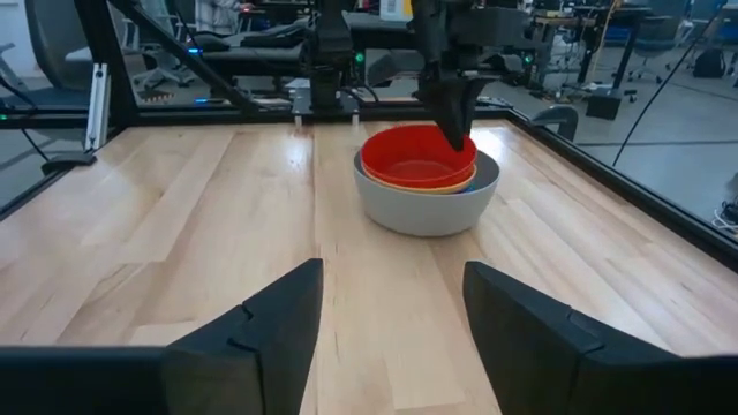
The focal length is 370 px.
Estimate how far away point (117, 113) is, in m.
0.656
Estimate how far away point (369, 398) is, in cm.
24.3
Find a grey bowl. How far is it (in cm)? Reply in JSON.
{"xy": [419, 214], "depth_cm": 37.0}
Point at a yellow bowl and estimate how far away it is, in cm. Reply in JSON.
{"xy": [452, 189], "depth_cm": 36.8}
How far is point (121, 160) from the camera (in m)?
0.543
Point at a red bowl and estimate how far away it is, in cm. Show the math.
Position in the image: (411, 159)
Edge pixels: (361, 156), (474, 156)
Size in pixels = 474 - 361 = 113 px
True size ≈ 12.6 cm
Depth = focal length * true size / size in pixels = 370 * 12.6 / 113 = 41.3 cm
